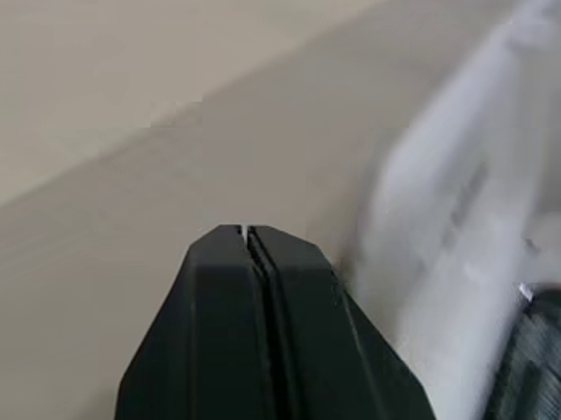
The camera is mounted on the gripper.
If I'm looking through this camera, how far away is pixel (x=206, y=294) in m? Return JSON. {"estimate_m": 0.071}
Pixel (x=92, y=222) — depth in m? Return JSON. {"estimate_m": 0.238}
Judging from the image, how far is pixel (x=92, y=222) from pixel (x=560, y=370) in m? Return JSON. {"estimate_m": 0.162}
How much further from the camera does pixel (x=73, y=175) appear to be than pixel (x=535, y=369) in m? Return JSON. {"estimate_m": 0.100}
